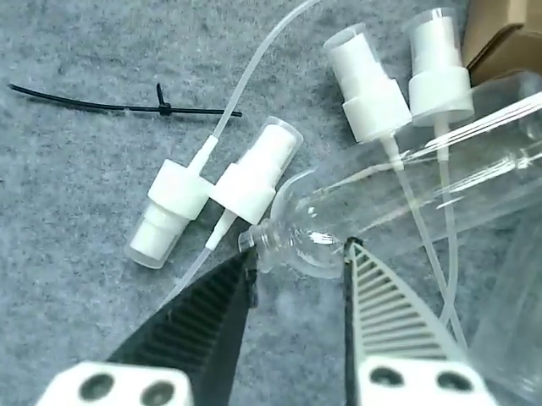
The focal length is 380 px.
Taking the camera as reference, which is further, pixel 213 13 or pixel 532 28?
pixel 213 13

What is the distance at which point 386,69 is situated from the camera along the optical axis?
0.166m

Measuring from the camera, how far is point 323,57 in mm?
169

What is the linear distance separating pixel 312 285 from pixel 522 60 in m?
0.114

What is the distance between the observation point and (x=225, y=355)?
99mm

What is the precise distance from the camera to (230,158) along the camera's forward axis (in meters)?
0.169

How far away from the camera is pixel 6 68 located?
185 millimetres

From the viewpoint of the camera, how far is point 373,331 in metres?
0.090

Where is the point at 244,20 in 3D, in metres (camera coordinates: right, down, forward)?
(-0.012, -0.083, 0.174)

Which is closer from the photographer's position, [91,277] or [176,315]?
[176,315]

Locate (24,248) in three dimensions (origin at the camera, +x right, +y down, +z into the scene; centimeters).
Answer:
(-11.2, 2.1, 17.5)

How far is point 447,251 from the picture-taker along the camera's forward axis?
156mm

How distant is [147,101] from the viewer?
17.6 cm

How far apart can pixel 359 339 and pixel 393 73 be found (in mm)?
121

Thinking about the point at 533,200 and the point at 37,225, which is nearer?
the point at 533,200

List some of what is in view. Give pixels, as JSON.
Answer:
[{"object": "black zip tie", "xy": [128, 106]}]

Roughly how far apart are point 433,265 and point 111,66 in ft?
0.550

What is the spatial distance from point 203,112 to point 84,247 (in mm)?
81
